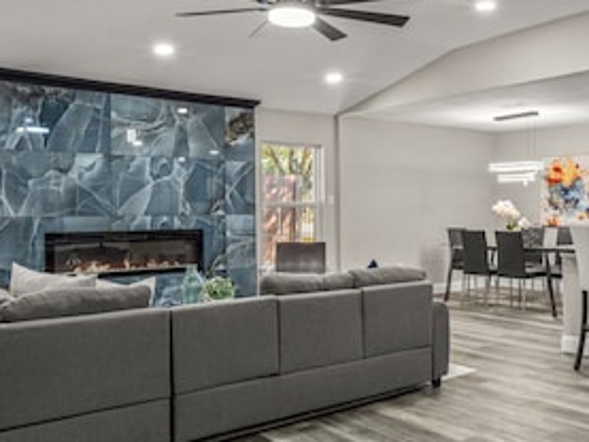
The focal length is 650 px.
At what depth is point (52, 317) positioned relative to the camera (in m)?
3.21

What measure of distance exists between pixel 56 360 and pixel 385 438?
1.70 m

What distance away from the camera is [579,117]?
27.1 ft

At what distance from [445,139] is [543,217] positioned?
1887mm

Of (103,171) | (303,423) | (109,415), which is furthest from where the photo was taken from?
(103,171)

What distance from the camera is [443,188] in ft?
31.7

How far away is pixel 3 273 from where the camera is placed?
6357 millimetres

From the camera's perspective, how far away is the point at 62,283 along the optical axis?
399 cm

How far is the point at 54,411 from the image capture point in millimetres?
3138

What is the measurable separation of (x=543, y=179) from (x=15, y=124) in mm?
6895

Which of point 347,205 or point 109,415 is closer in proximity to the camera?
point 109,415

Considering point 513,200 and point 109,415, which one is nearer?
point 109,415

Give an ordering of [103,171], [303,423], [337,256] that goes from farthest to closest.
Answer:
[337,256]
[103,171]
[303,423]

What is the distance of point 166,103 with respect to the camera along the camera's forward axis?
7231 millimetres

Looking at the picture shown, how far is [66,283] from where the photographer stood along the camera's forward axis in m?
3.94

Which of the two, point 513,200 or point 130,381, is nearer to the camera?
point 130,381

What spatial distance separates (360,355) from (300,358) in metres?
0.45

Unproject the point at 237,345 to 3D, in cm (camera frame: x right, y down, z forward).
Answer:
(-29, 67, 363)

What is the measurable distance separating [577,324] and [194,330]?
335 centimetres

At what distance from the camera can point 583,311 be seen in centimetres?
469

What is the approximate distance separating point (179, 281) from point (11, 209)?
1.77m

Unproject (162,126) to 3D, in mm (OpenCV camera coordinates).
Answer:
(-1358, -1013, 7208)

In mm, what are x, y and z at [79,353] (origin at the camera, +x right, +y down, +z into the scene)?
(-962, 607, 3196)
